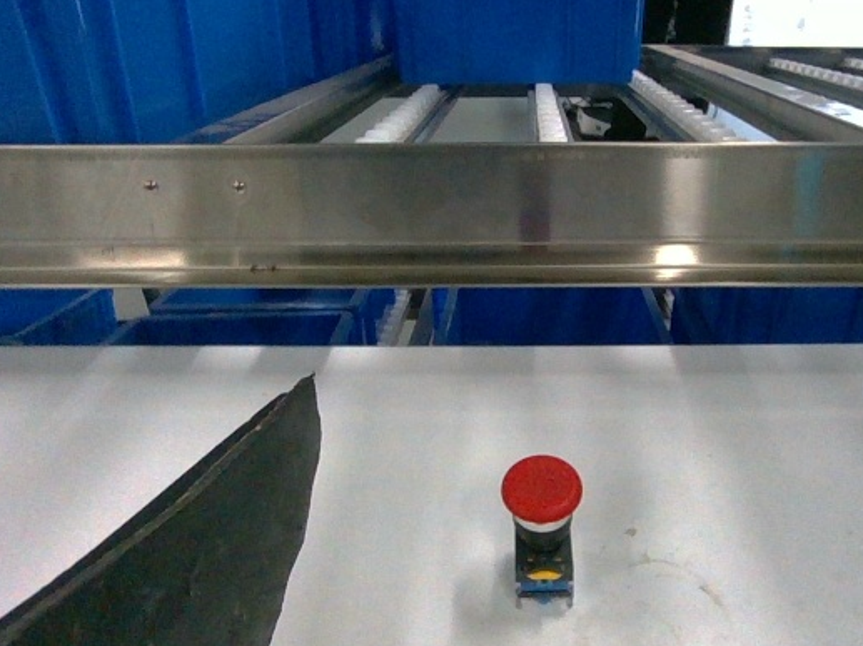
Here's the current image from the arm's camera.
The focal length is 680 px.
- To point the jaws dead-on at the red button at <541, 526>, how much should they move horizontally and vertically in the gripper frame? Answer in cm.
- 0.2 centimeters to the left and 18.9 centimeters down.
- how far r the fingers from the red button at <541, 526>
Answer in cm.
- 22.9 centimeters.
